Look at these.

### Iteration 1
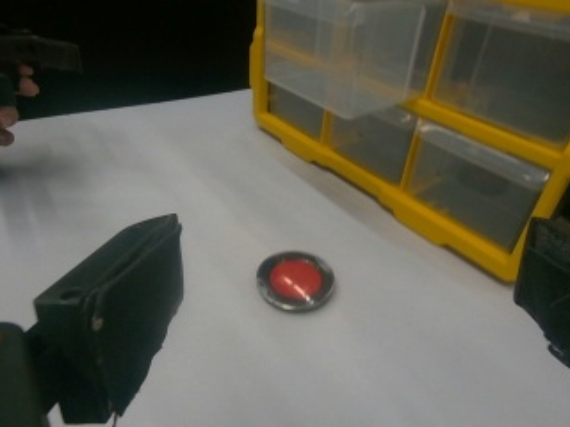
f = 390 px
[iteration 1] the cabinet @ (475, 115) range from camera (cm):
29.8

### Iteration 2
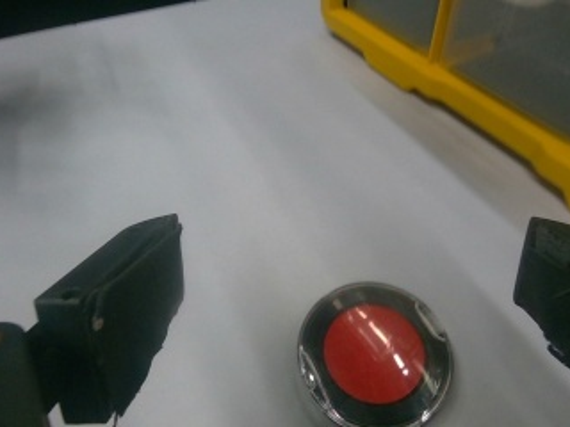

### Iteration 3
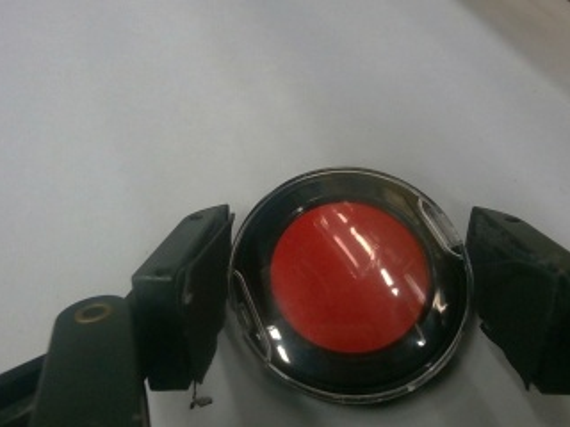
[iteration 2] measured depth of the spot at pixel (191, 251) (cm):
20.3
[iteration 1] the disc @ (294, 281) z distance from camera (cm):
30.0

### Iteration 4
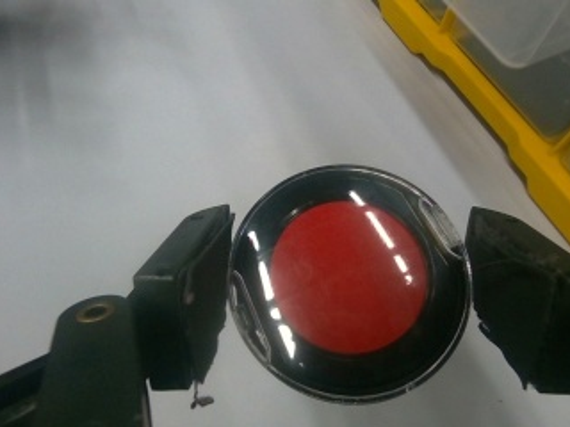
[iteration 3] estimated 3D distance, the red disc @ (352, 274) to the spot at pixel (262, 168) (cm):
5.4
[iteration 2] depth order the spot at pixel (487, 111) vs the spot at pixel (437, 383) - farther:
spot at pixel (487, 111)
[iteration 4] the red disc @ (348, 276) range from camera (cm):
8.0
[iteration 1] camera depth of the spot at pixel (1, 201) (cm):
38.1
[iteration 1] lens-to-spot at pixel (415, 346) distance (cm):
26.5
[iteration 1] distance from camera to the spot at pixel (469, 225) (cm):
33.4
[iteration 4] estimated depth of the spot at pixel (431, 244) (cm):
8.2
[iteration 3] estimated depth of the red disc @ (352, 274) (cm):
8.4
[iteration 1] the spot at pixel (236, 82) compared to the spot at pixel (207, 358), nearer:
spot at pixel (207, 358)
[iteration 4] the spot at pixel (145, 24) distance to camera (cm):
31.9
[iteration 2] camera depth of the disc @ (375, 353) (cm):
15.1
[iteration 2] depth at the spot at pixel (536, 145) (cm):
20.7
